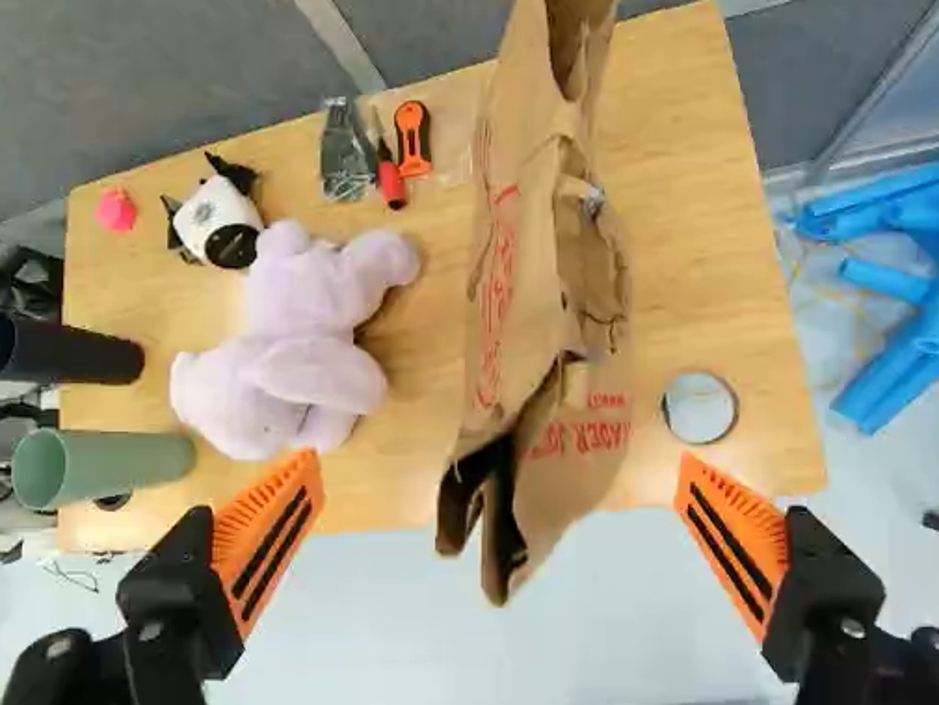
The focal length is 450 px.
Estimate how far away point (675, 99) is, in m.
0.545
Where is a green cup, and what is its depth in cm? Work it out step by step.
Location: (103, 465)
Endpoints: (102, 432), (102, 499)
Span in the image = 499 - 432 = 67 px
True span ~ 7.9 cm
Distance from the camera = focal length * true span / span in the image = 450 * 7.9 / 67 = 53.1 cm
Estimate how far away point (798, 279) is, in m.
1.145
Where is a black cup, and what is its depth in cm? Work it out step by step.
Location: (56, 348)
Endpoints: (54, 381), (57, 325)
Span in the image = sqrt((57 - 54)**2 + (381 - 325)**2) = 56 px
True span ~ 7.1 cm
Distance from the camera = focal length * true span / span in the image = 450 * 7.1 / 56 = 57.1 cm
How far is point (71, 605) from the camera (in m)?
1.504
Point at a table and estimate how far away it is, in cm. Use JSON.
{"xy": [718, 186], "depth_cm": 52.1}
